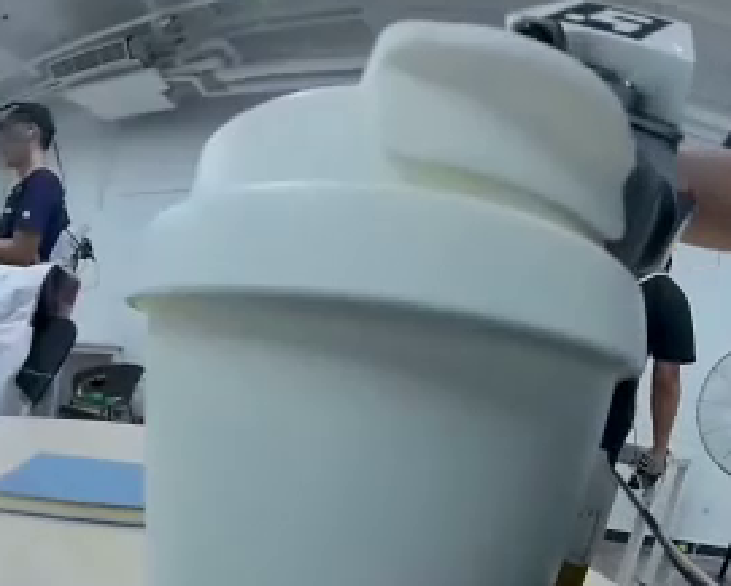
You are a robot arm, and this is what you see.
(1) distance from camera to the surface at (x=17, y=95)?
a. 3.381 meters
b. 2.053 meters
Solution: a
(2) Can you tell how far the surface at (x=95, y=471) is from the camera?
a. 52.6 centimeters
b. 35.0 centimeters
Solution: b
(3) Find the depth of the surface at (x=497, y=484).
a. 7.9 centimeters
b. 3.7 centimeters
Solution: b
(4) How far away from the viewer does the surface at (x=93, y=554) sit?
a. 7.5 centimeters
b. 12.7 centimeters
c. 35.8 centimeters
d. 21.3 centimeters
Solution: d
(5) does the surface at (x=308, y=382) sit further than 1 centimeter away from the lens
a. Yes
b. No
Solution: a
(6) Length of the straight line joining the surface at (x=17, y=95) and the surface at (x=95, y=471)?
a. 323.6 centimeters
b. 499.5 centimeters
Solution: b
